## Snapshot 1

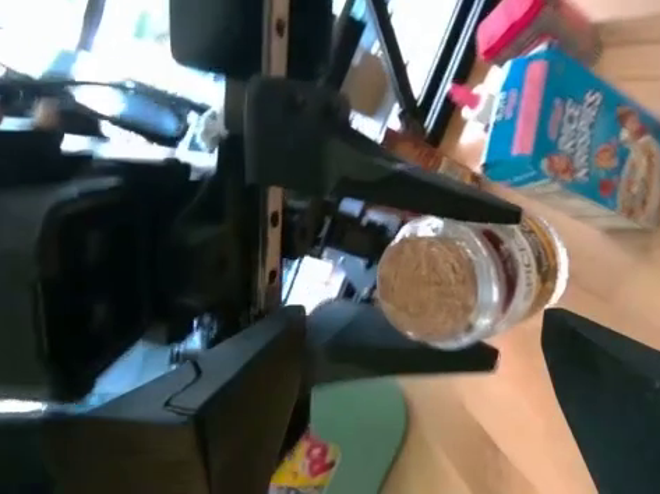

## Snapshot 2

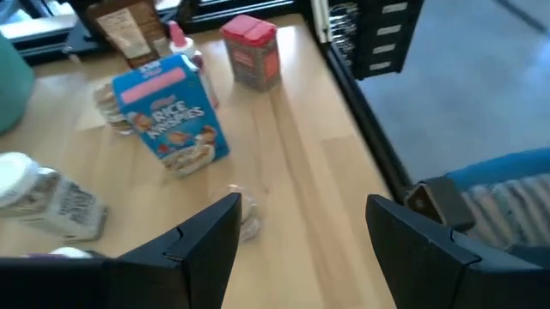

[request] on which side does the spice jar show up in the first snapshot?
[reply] right
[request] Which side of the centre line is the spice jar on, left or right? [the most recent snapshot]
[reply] left
